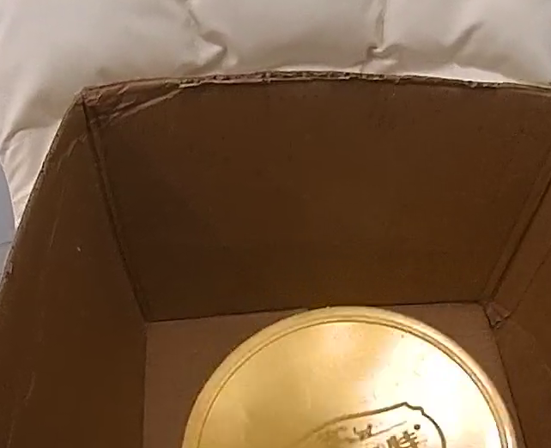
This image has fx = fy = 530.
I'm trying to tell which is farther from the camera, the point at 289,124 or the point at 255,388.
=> the point at 289,124
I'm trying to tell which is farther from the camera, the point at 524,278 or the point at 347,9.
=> the point at 347,9
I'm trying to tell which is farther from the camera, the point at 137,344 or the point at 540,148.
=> the point at 137,344
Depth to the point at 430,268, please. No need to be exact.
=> around 383 millimeters
